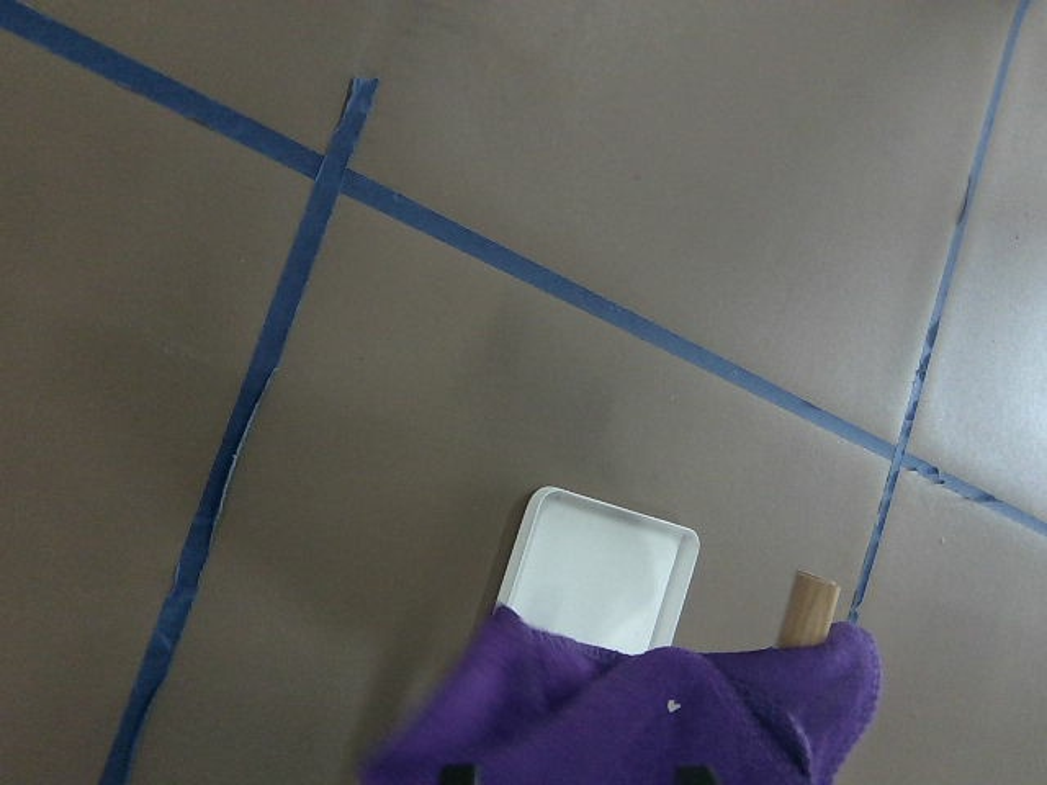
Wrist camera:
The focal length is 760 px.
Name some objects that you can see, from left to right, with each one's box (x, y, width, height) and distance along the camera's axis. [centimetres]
- white square tray: [497, 487, 202, 167], 36.9 cm
- wooden block: [777, 571, 62, 77], 25.5 cm

